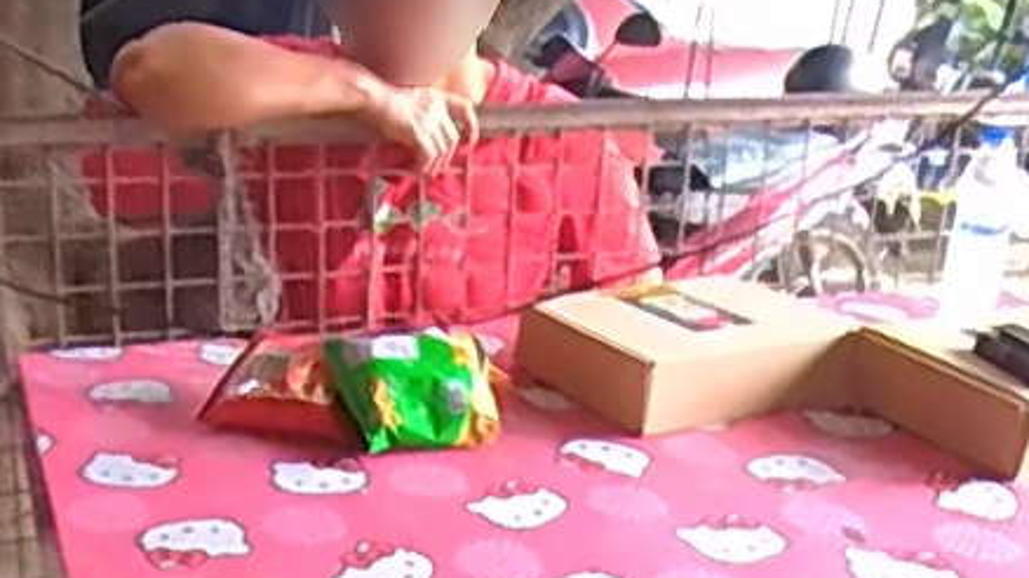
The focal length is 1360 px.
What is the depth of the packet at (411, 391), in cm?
118.8
